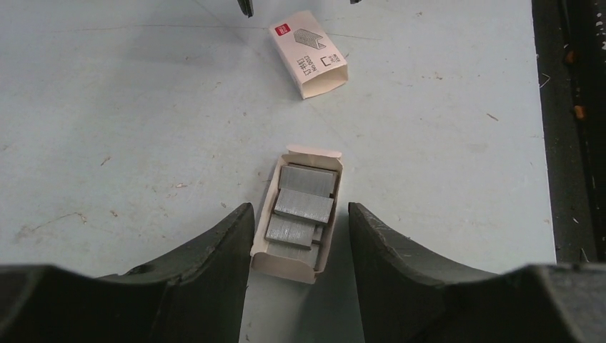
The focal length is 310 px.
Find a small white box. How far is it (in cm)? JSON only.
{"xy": [312, 57], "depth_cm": 17.8}
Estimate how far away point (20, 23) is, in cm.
26.0
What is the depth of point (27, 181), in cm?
18.5
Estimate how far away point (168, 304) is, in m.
0.05
